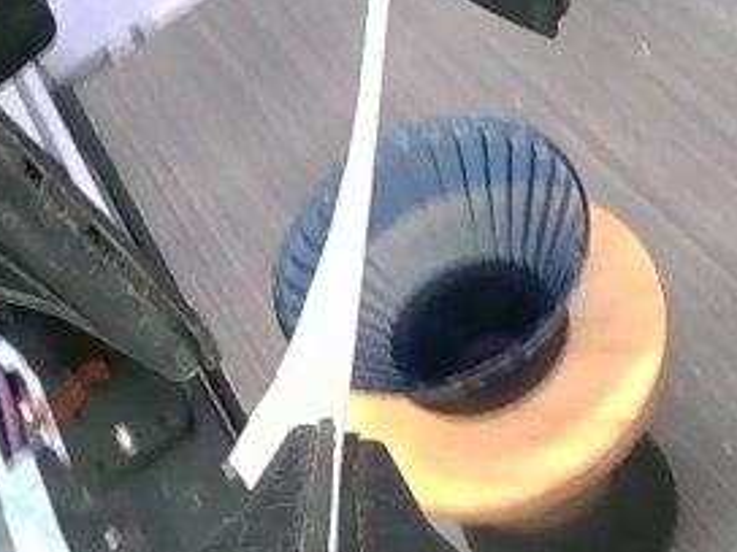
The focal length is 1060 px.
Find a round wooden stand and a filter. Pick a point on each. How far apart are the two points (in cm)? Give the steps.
Round wooden stand: pixel (556, 485), depth ≈ 30.6 cm
Filter: pixel (478, 225), depth ≈ 34.3 cm
Offset in the image plane ≈ 8.1 cm
Depth offset = 34.3 − 30.6 = 3.7 cm
Total distance = √(offset in the image plane² + depth offset²) = √(8.1² + 3.7²) = 8.9 cm
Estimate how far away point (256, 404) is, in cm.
54.5
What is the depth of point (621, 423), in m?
0.306
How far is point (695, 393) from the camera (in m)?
0.457
